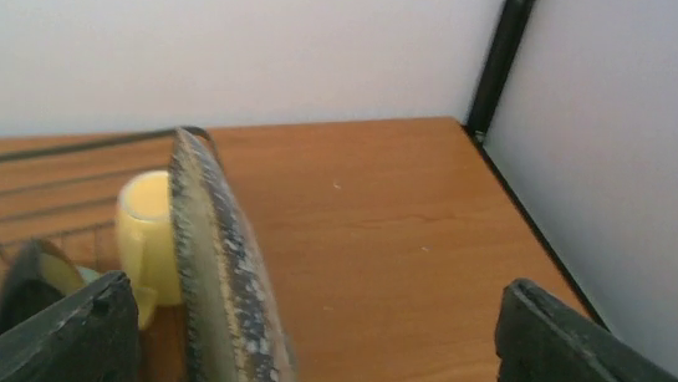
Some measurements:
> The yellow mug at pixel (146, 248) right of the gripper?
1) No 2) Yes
1) No
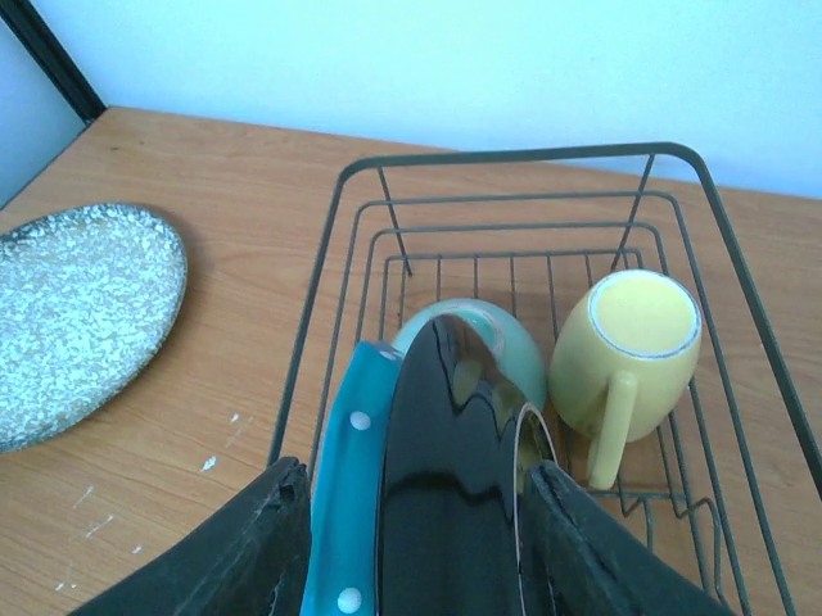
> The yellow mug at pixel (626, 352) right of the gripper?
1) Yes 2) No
1) Yes
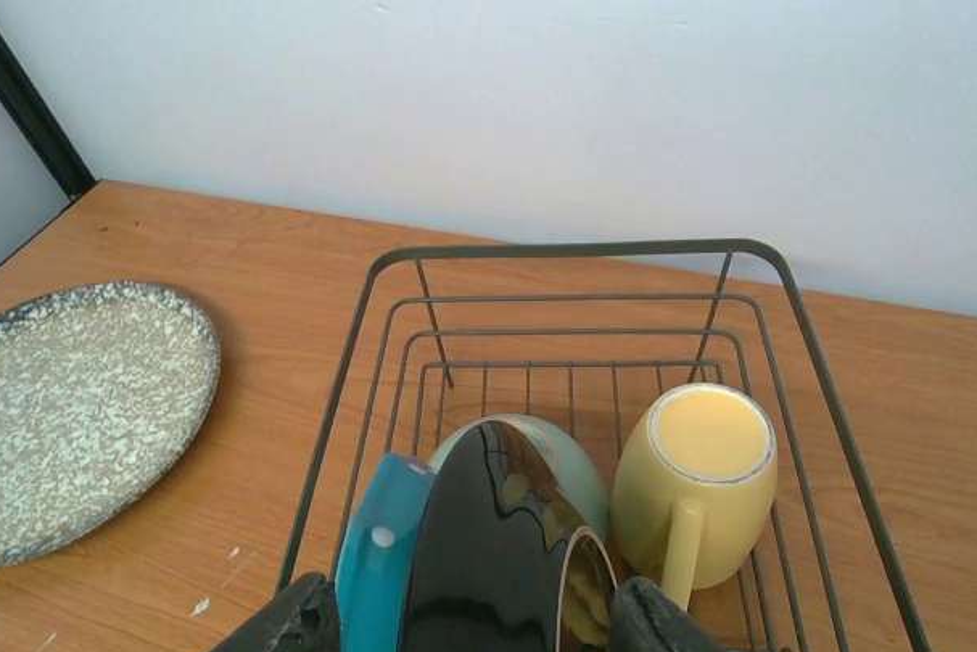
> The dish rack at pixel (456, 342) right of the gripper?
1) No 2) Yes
1) No
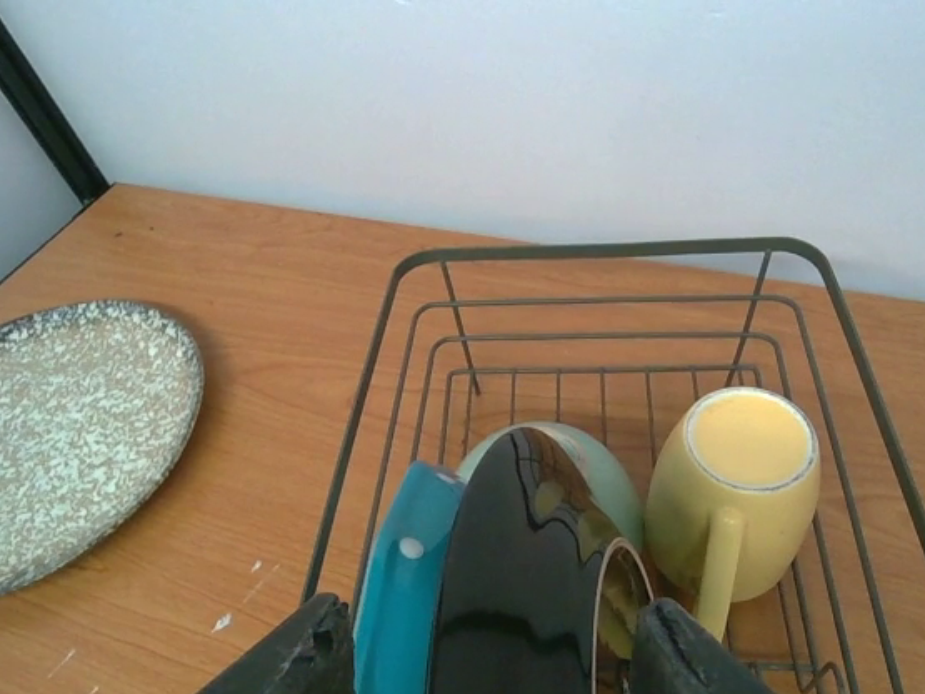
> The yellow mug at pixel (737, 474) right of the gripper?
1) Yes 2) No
1) Yes
